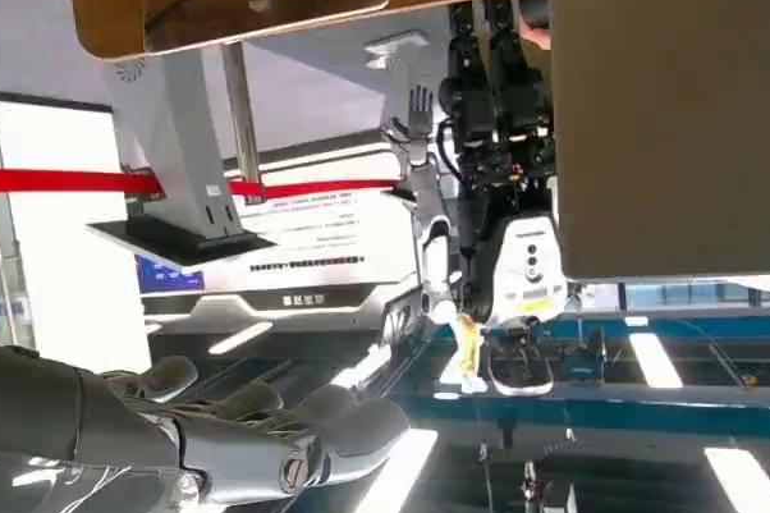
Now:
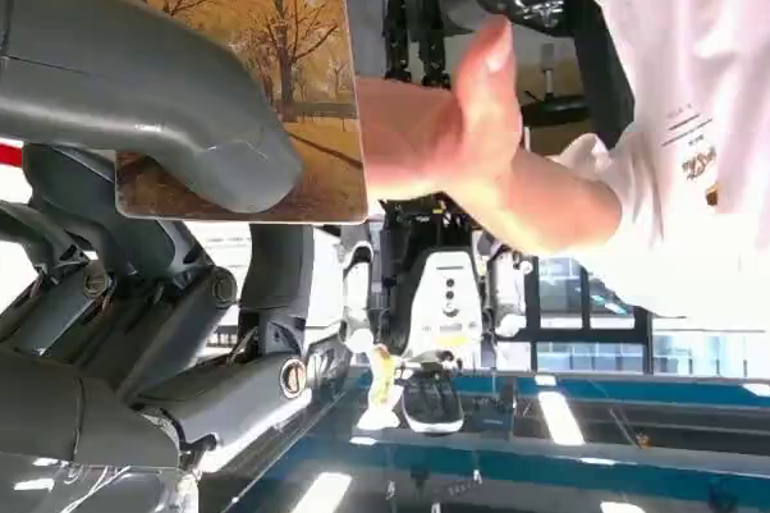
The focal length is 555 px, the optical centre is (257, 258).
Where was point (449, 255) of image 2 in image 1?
[529, 221]
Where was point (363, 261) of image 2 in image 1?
[441, 235]
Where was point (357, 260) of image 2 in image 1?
[435, 234]
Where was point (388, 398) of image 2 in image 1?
[474, 364]
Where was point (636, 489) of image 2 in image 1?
[744, 432]
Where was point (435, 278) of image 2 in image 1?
[516, 245]
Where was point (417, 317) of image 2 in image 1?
[500, 286]
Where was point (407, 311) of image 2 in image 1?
[489, 280]
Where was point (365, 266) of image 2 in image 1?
[443, 240]
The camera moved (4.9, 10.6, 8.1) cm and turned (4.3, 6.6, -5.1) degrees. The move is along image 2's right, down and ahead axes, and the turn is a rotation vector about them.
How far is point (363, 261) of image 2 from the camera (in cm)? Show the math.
Match in image 1: (441, 235)
Lens distortion: small
With the camera's turn undone = (441, 235) rotated by (-4.3, -6.6, 5.1) degrees = (372, 290)
Parallax in y = 290 - 261 = 29 px
Pixels from centre = 290 - 258 = 32 px
Depth = (focal length * move down - pixels from centre * move ahead) / parallax = (555 * 10.6 - 32 * 8.1) / 29 = (5883 - 259.2) / 29 = 5623.8 / 29 = 193.9 cm
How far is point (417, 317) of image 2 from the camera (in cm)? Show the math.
Match in image 1: (500, 286)
Lens distortion: small
With the camera's turn undone = (500, 286) rotated by (-4.3, -6.6, 5.1) degrees = (424, 344)
Parallax in y = 344 - 317 = 27 px
Pixels from centre = 344 - 258 = 86 px
Depth = (focal length * move down - pixels from centre * move ahead) / parallax = (555 * 10.6 - 86 * 8.1) / 27 = (5883 - 696.6) / 27 = 5186.4 / 27 = 192.1 cm
